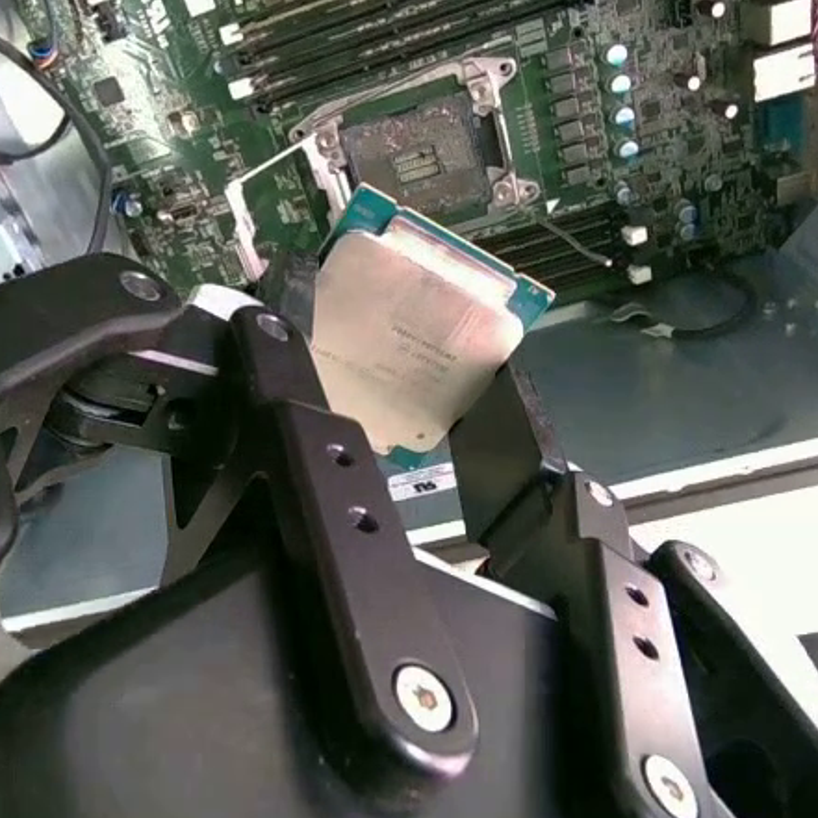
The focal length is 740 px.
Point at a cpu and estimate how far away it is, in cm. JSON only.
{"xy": [412, 332], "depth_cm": 14.6}
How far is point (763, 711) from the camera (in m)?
0.092
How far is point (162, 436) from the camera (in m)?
0.105
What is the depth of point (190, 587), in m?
0.069
